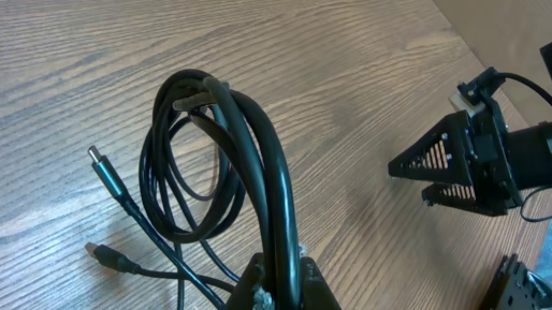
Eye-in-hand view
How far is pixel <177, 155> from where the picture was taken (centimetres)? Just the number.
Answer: 34.1
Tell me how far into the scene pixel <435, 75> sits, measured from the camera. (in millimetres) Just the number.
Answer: 656
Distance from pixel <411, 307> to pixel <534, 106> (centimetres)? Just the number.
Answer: 61.7
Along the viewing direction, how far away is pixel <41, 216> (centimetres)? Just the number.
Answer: 26.9
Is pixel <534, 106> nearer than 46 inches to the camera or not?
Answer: Yes
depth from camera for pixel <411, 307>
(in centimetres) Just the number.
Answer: 39.7
